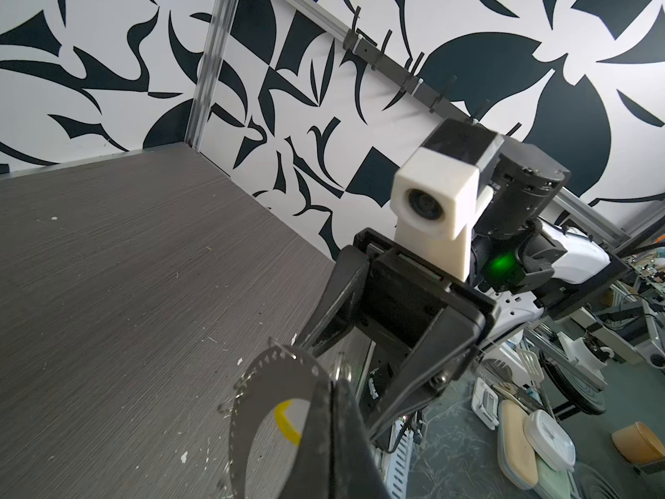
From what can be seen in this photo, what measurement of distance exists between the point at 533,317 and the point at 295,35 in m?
0.730

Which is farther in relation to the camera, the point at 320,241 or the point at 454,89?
the point at 320,241

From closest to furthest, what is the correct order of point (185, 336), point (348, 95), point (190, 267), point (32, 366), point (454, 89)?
1. point (32, 366)
2. point (185, 336)
3. point (190, 267)
4. point (454, 89)
5. point (348, 95)

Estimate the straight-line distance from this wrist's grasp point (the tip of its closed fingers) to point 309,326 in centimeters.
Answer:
6.5

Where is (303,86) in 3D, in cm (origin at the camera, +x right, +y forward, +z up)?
(-7.3, 68.6, 38.4)

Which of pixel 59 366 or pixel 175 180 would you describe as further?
pixel 175 180

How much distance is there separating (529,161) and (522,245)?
8.9 centimetres

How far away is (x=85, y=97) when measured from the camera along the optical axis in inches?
21.17

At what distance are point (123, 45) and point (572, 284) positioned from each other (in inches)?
34.86

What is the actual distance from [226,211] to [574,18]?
787mm

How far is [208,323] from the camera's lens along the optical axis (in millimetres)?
488

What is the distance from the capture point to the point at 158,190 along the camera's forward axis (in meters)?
0.633

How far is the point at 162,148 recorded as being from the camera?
741 millimetres

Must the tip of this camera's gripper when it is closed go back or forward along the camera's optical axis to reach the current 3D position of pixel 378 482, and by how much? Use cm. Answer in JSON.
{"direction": "back", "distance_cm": 3.7}

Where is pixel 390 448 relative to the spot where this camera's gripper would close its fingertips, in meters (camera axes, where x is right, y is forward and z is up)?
(0.103, 0.402, -0.276)

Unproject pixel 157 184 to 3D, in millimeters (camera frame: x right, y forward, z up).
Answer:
(-409, 645, 144)

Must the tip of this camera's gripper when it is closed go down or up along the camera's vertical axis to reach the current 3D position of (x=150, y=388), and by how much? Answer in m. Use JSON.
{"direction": "down", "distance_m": 0.130}

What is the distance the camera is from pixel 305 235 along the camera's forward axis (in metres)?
0.867

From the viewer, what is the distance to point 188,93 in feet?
2.451

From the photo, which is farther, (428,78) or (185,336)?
(428,78)

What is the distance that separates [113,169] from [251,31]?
449mm

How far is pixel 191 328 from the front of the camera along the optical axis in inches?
18.38

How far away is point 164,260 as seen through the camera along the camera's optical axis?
1.712 ft

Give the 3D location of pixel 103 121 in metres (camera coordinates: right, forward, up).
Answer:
(-0.499, 0.594, 0.261)

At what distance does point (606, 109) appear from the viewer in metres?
0.517

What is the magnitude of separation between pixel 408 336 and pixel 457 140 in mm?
123

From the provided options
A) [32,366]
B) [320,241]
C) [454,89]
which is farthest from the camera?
[320,241]
